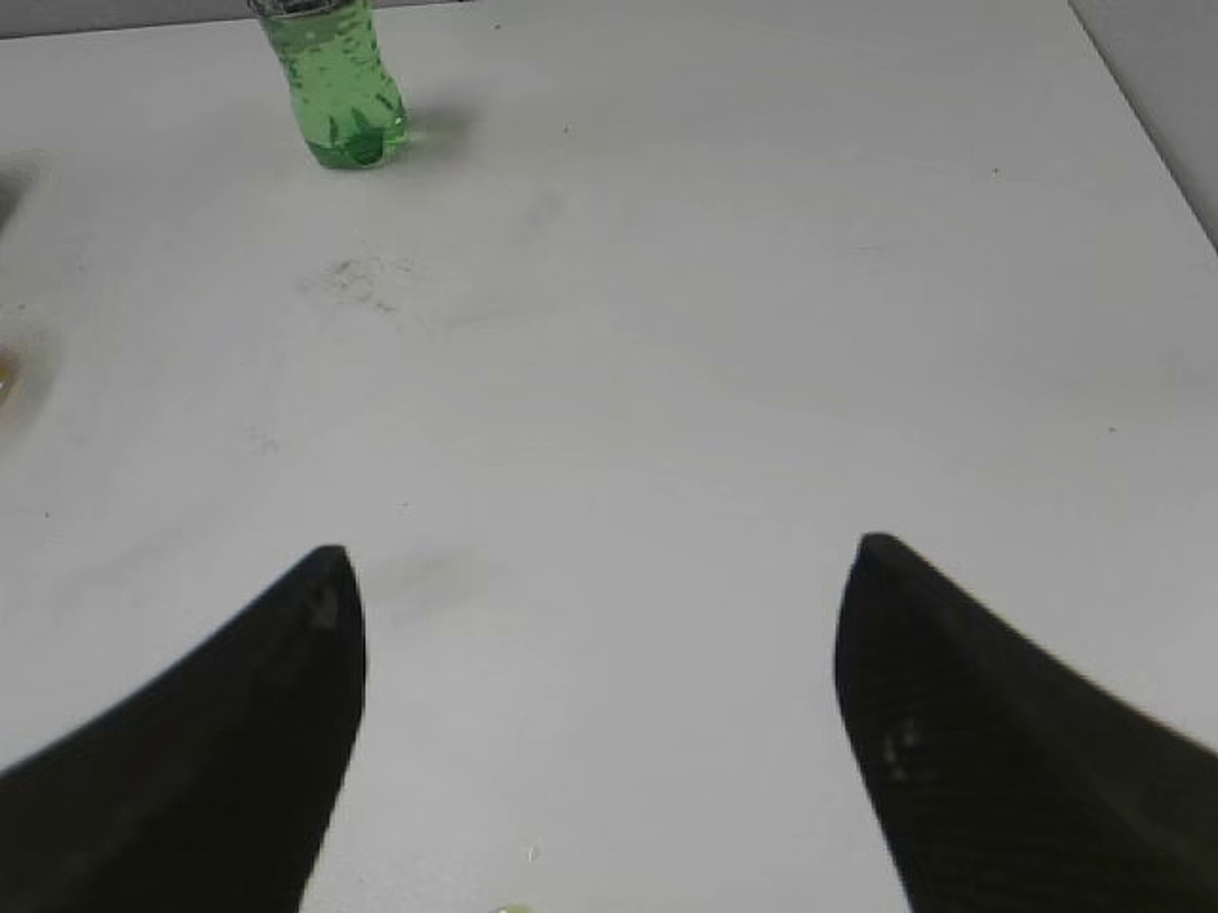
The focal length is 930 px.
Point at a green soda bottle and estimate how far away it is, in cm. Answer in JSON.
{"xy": [349, 109], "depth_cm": 51.1}
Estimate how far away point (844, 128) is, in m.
0.530
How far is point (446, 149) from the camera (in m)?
0.542
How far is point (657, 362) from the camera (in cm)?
44.0
